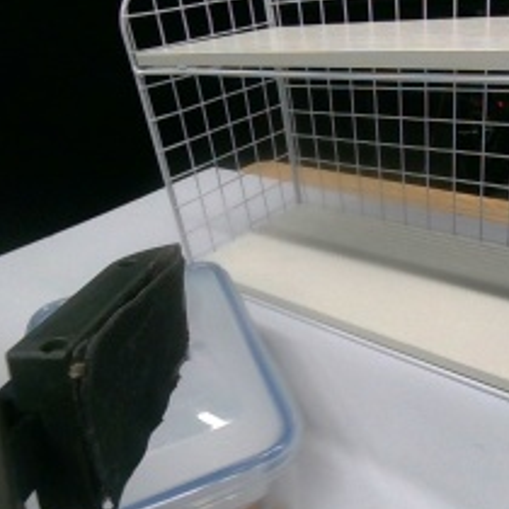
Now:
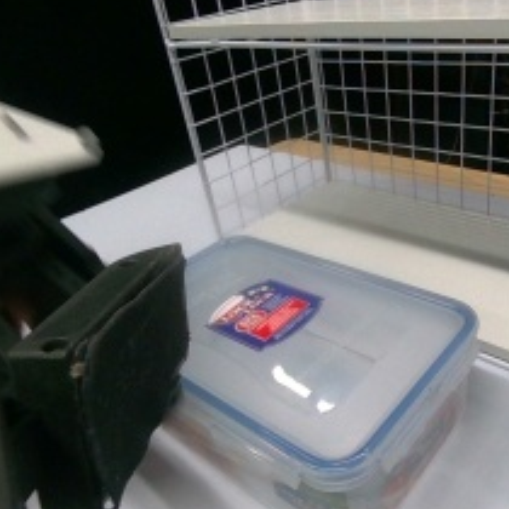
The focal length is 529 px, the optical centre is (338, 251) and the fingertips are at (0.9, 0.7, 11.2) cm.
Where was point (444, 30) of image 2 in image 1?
[407, 60]
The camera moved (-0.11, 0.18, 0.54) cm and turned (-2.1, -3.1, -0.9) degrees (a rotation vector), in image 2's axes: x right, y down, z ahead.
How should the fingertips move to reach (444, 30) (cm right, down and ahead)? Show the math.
In image 1: (407, 60)
Lens distortion: small
With the camera's turn undone = (407, 60) rotated by (2.1, 3.1, 0.9) degrees = (441, 37)
Disparity in y = 37 − 30 = 7 px, too small to triangulate
Depth ≈ 27.0 cm
Right of the camera ≈ 5.5 cm
Down from the camera ≈ -11.4 cm
From the fingertips = (right, down, depth) − fingertips = (5.5, -11.4, 27.0) − (0.9, 0.7, 11.2) = (4.6, -12.1, 15.8) cm
If I closed now, would that point be between the fingertips? no
